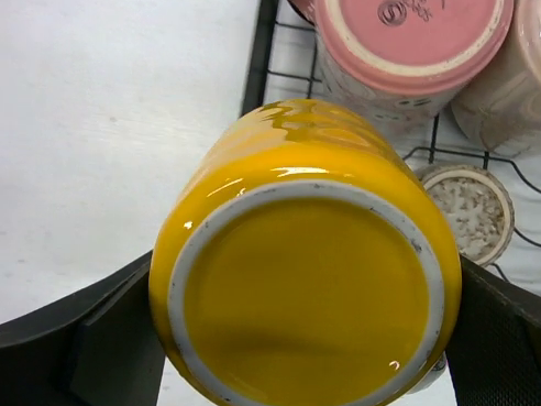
The surface at (192, 261) is at a depth of 0.101 m.
The surface at (119, 69) is at a depth of 0.349 m.
The surface at (154, 341) is at a depth of 0.120 m.
The surface at (253, 252) is at a depth of 0.100 m.
The surface at (411, 310) is at a depth of 0.102 m.
